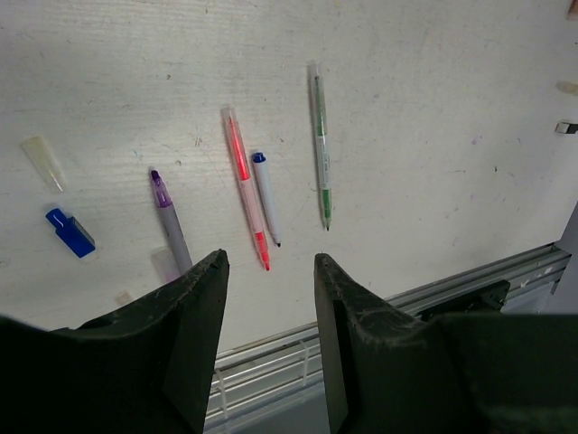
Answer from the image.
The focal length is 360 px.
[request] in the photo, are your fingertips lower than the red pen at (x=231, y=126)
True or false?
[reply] True
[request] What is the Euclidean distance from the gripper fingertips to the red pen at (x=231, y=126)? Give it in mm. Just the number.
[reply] 130
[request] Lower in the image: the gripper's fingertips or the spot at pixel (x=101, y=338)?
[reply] The spot at pixel (x=101, y=338)
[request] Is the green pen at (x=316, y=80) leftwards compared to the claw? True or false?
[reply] False
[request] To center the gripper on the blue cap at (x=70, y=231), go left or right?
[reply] left
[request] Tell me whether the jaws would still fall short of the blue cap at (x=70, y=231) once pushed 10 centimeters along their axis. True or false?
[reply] False
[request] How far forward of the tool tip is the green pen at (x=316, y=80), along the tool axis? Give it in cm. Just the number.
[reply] 17
